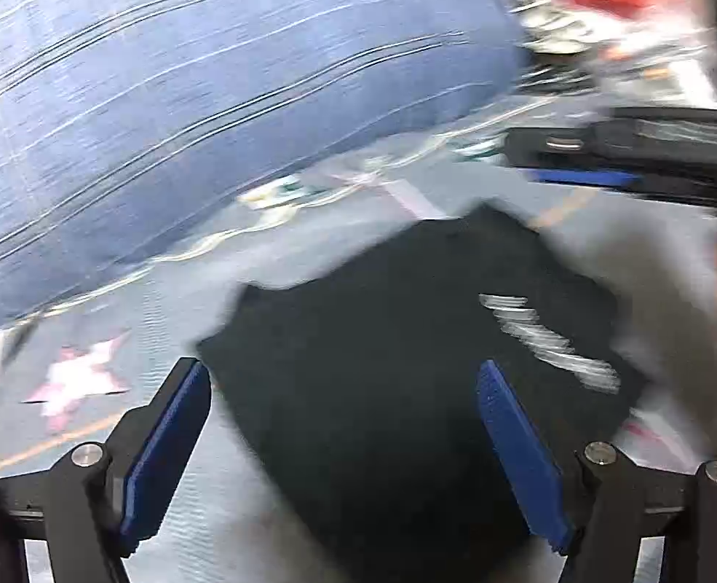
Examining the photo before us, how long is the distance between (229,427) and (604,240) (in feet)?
1.018

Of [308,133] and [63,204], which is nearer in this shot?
[63,204]

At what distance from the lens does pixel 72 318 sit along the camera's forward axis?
1.222 feet

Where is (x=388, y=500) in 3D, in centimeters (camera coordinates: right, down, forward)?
(1.5, 10.4, 20.7)

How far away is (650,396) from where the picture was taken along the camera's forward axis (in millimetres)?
225

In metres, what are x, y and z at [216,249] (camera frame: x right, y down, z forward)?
(-0.136, -0.039, 0.415)

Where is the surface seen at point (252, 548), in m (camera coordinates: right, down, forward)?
(-0.051, 0.130, 0.195)

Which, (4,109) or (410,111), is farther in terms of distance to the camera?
(410,111)

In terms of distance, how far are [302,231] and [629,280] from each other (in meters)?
0.282

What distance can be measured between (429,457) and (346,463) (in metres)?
0.043

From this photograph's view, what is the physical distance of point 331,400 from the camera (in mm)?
257

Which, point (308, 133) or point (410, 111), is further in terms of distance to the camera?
point (410, 111)

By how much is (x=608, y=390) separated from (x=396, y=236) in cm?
21.0

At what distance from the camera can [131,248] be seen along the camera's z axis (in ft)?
1.459

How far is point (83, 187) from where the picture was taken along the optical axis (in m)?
0.394

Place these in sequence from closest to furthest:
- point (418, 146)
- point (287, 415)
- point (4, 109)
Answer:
1. point (287, 415)
2. point (4, 109)
3. point (418, 146)

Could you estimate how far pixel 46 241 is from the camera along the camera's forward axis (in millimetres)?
384

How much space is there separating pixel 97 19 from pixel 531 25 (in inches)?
28.09

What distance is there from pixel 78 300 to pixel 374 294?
317mm

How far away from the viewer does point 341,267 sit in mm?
349

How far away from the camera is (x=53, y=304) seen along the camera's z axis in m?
0.409

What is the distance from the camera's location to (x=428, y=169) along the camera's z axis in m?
0.454

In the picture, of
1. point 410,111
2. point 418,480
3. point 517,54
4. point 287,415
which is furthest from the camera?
point 517,54
